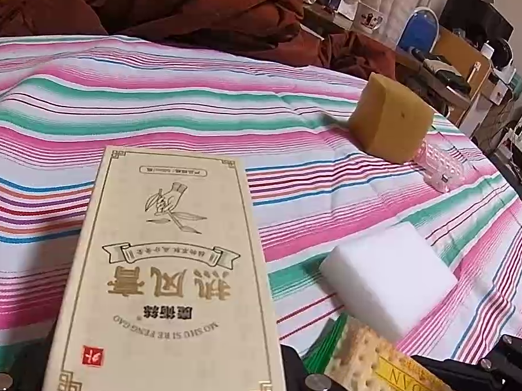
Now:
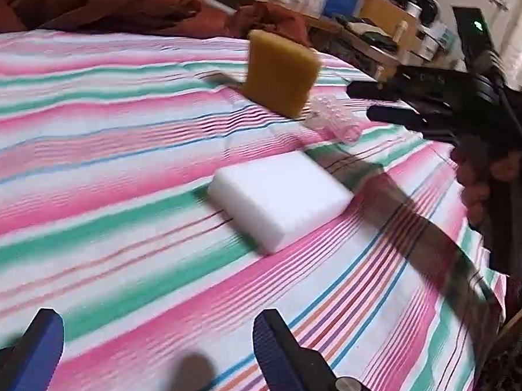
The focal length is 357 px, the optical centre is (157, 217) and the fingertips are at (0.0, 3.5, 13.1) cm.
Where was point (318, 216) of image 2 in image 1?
[430, 308]
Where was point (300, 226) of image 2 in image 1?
[415, 322]
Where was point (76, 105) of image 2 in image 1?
[167, 134]
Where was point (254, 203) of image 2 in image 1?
[368, 289]
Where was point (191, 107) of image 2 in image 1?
[292, 150]
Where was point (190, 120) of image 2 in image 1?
[293, 168]
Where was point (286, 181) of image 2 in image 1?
[403, 263]
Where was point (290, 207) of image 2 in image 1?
[403, 296]
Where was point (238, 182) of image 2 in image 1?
[354, 263]
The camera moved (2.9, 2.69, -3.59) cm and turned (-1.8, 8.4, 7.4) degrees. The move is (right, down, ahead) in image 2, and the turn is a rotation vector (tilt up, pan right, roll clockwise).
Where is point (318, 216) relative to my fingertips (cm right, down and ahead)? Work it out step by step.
In image 1: (430, 308)
Lens distortion: too large to triangulate
Depth by eye ≈ 20.8 cm
Right of the camera ≈ 10.1 cm
Down from the camera ≈ -0.1 cm
From the fingertips = (right, down, depth) − fingertips = (10.1, -0.1, 20.8) − (0.0, 3.5, 13.1) = (10.1, -3.6, 7.7) cm
If I closed now, would that point be between the fingertips? no
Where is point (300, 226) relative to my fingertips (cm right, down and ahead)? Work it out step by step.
In image 1: (415, 322)
Lens distortion: too large to triangulate
Depth by eye ≈ 19.4 cm
Right of the camera ≈ 8.2 cm
Down from the camera ≈ 0.5 cm
From the fingertips = (right, down, depth) − fingertips = (8.2, 0.5, 19.4) − (0.0, 3.5, 13.1) = (8.2, -3.0, 6.3) cm
If I closed now, would that point be between the fingertips? no
